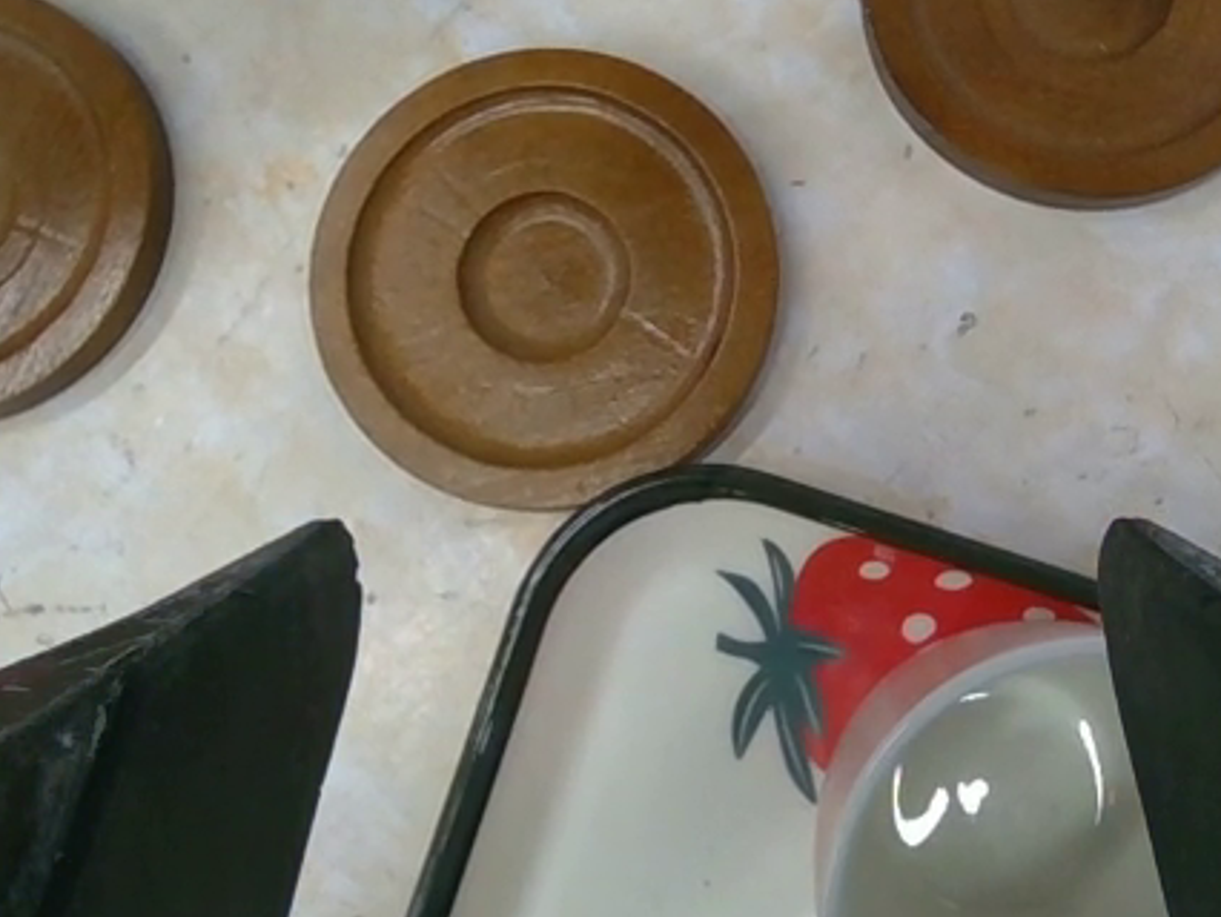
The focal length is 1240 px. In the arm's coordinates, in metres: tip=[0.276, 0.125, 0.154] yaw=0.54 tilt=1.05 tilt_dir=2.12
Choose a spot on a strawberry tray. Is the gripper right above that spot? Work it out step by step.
Strawberry tray: pixel (729, 594)
Where the gripper would land: (742, 579)
Offset right in the image ~ -0.003 m
Offset up in the image ~ -0.004 m
Image right, in the arm's axes = (cos(yaw), sin(yaw)) = (cos(0.54), sin(0.54)) = (0.858, 0.514)
Image up, in the arm's axes = (-sin(yaw), cos(yaw)) = (-0.514, 0.858)
Move = offset right * image right + offset up * image up = -0.003 * (0.858, 0.514) + (-0.004) * (-0.514, 0.858) = (-0.001, -0.005) m
Goal = tip + move = (0.276, 0.125) + (-0.001, -0.005) = (0.275, 0.120) m
Length of the move = sqrt((-0.001)**2 + (-0.005)**2) = 0.005 m
Lined up (within 0.02 m)? 0.005 < 0.02, so yes
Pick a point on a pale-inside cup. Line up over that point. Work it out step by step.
Pale-inside cup: pixel (990, 901)
Where the gripper would land: (742, 579)
Offset right in the image ~ 0.056 m
Offset up in the image ~ -0.071 m
Image right, in the arm's axes = (cos(yaw), sin(yaw)) = (cos(0.54), sin(0.54)) = (0.858, 0.514)
Image up, in the arm's axes = (-sin(yaw), cos(yaw)) = (-0.514, 0.858)
Move = offset right * image right + offset up * image up = 0.056 * (0.858, 0.514) + (-0.071) * (-0.514, 0.858) = (0.085, -0.032) m
Goal = tip + move = (0.276, 0.125) + (0.085, -0.032) = (0.361, 0.093) m
Length of the move = sqrt(0.085**2 + (-0.032)**2) = 0.091 m
Lined up before moving (within 0.02 m)? 0.091 >= 0.02, so no
